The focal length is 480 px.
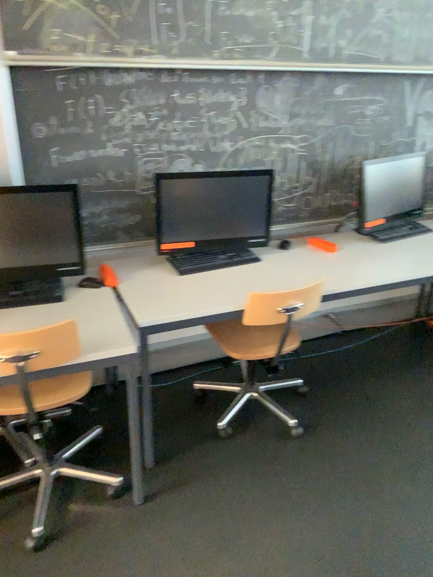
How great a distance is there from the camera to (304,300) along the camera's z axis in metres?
2.02

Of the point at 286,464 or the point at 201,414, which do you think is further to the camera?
the point at 201,414

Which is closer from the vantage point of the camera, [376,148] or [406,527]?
[406,527]

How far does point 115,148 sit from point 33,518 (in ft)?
5.32

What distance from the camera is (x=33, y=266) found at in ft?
6.51

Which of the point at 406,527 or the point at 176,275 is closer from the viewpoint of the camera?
the point at 406,527

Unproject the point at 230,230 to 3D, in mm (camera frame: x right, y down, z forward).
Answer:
(72, -259, 2379)

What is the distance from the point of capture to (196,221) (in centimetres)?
231

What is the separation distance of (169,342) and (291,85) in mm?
1628

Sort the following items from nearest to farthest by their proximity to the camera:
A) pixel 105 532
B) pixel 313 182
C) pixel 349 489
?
pixel 105 532 < pixel 349 489 < pixel 313 182

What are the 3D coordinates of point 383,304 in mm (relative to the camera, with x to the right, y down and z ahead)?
(1190, 157, 3402)

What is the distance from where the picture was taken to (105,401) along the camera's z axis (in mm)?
2520

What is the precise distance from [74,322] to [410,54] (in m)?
2.27

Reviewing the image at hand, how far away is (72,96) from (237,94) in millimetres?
806

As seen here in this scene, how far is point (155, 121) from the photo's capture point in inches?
91.2

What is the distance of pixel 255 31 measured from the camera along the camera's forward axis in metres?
2.23

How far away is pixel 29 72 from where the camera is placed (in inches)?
80.3

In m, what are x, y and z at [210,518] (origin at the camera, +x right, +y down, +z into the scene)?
(-0.02, 0.91, 1.85)

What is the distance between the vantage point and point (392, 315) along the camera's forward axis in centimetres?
335

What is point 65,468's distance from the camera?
2.04m

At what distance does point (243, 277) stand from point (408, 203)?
1245 millimetres

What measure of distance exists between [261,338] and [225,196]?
70cm

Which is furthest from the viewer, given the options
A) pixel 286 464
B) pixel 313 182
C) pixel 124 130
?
pixel 313 182
